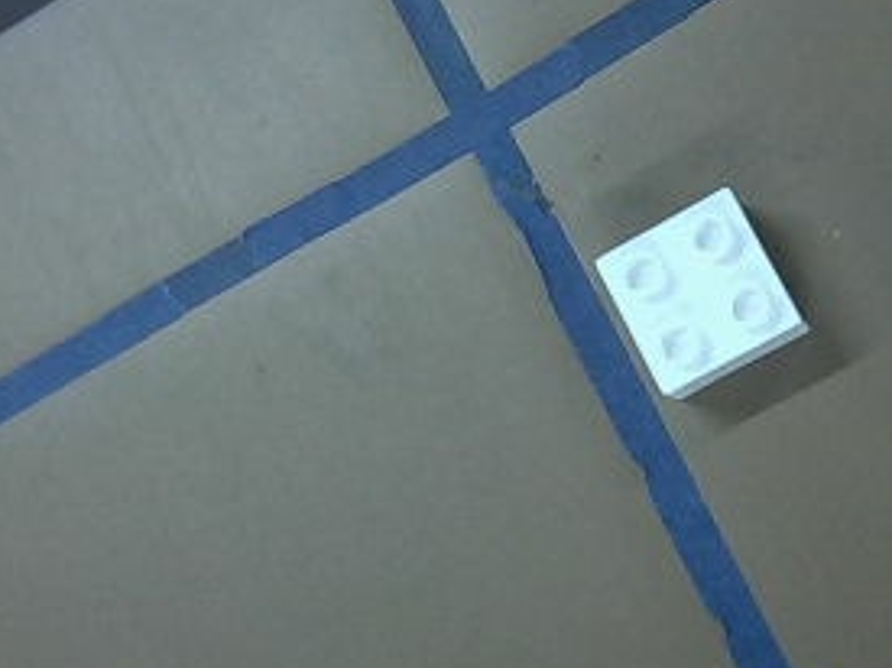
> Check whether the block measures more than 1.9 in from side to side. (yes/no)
no
